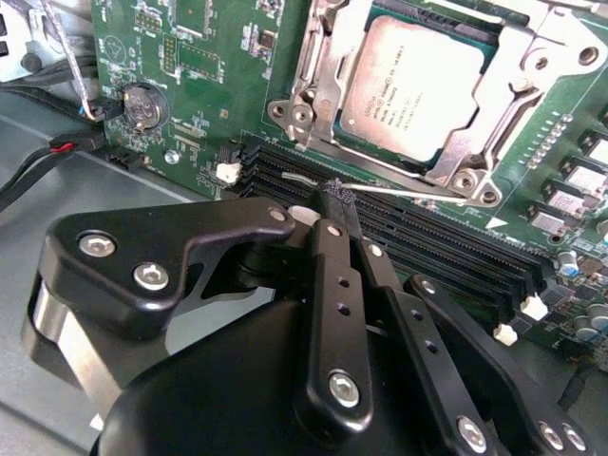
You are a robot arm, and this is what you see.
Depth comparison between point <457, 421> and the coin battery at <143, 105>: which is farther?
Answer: coin battery at <143, 105>
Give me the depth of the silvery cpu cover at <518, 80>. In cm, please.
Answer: 12.2
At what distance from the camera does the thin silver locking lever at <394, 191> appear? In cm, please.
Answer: 16.3
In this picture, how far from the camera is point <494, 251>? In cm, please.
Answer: 15.9
